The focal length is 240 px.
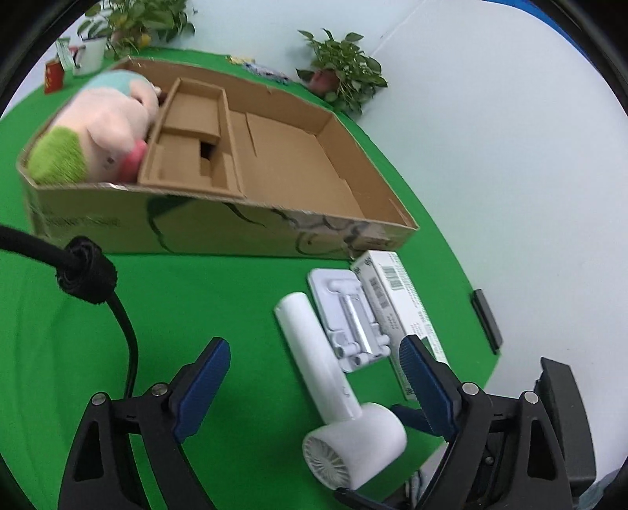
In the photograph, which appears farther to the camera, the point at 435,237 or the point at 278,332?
the point at 435,237

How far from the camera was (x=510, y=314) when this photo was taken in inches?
19.29

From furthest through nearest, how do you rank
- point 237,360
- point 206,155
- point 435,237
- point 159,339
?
point 435,237, point 206,155, point 237,360, point 159,339

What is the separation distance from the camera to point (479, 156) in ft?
1.77

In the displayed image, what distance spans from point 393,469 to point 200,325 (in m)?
0.23

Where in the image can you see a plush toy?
[98,130]

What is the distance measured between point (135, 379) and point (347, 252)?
24.6cm

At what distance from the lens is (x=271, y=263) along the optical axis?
0.23 m

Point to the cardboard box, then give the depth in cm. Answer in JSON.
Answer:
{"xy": [220, 223], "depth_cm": 16.5}

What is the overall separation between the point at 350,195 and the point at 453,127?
22.20 inches

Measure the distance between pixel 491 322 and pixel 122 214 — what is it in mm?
692

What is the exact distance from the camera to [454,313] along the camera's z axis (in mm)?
413

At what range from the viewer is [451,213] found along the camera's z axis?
25.05 inches

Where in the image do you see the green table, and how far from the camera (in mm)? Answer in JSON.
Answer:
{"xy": [196, 297], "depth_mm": 171}

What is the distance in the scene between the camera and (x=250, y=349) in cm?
17.5

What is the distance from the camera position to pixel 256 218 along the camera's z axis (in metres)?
0.17

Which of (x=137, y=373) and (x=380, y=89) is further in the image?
(x=380, y=89)

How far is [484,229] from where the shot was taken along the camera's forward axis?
555 mm

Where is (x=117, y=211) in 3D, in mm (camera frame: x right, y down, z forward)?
(-125, -39, 112)

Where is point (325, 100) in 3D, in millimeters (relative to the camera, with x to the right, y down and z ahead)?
(44, -699, 799)
